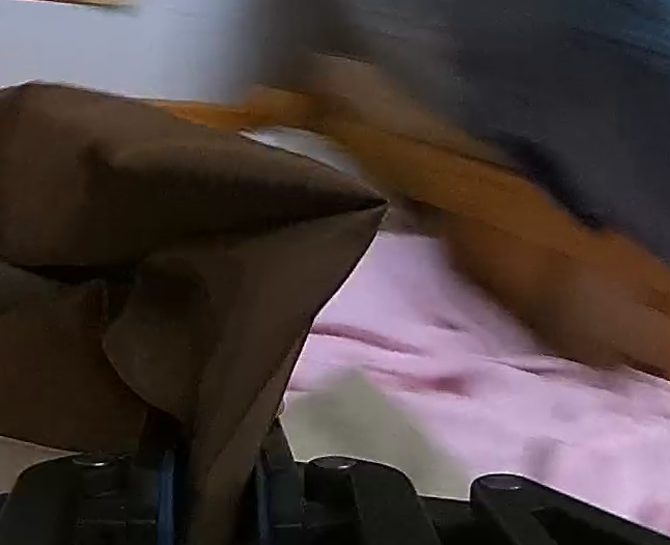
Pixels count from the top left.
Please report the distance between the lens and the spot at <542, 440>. 0.519 m from the camera.
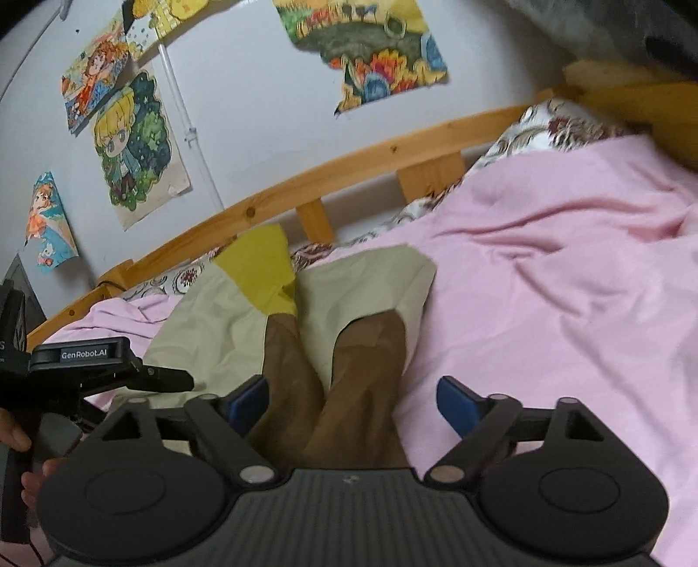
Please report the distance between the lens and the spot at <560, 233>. 0.258 m from the camera.
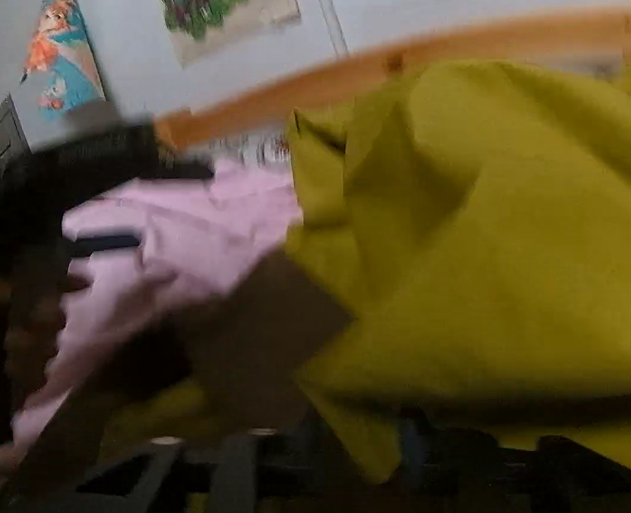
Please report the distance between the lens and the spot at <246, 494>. 0.063 m from the camera.
